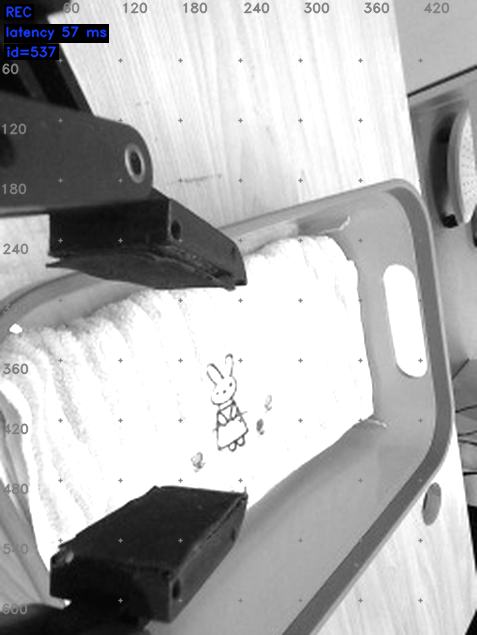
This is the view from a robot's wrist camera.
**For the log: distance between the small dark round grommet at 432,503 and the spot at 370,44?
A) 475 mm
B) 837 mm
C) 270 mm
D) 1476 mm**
A)

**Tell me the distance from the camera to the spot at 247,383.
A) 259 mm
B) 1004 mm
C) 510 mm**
A)

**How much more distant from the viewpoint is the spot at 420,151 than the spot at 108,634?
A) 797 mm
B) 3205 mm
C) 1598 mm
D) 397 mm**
C)

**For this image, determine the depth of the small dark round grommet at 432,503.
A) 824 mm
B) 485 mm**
B)

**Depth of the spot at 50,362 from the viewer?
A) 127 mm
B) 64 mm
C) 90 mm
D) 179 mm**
D)

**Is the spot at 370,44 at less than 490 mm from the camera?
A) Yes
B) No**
A)

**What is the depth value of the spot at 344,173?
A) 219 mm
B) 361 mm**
B)

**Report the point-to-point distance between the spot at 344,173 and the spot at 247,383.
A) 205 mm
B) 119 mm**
A)

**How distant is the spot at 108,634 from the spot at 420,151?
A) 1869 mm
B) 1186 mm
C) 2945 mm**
A)

